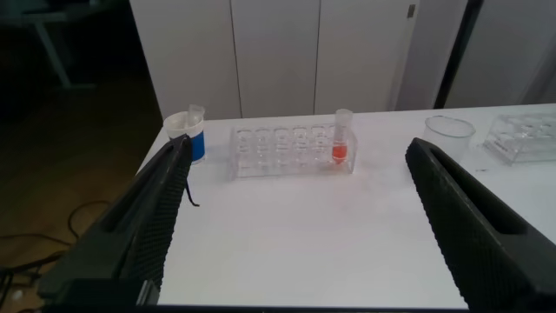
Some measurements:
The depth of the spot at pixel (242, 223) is 46 cm.
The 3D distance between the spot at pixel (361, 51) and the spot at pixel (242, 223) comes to 102 cm.
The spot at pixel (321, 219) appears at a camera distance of 46 cm.
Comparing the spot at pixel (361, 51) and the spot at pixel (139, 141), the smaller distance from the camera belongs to the spot at pixel (361, 51).
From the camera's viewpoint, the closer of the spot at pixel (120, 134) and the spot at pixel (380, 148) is the spot at pixel (380, 148).
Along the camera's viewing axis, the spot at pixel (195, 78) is 132 cm out.
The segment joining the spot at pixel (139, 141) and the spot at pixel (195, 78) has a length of 105 cm.
